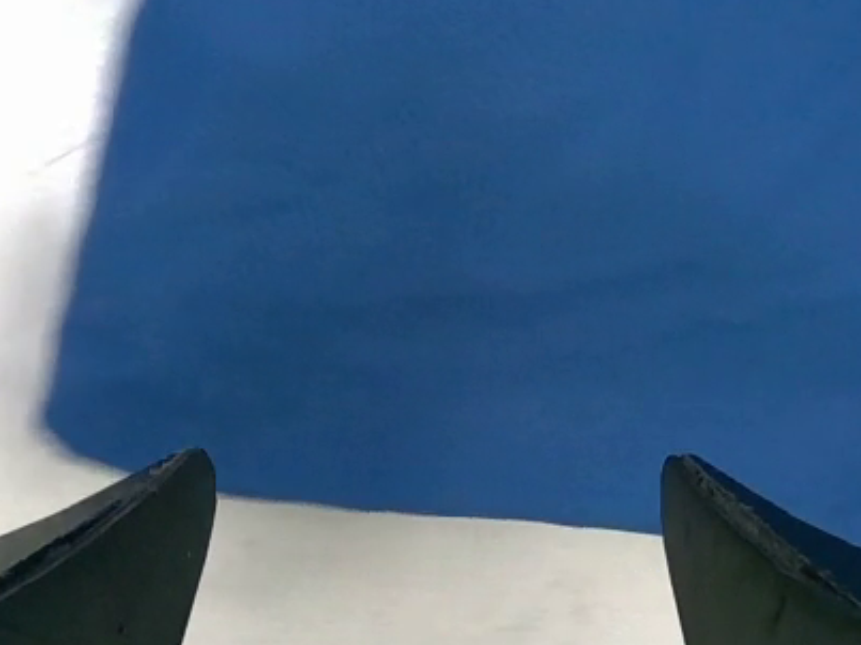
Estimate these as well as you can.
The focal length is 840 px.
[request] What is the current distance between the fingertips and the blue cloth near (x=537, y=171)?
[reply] 14.6 centimeters
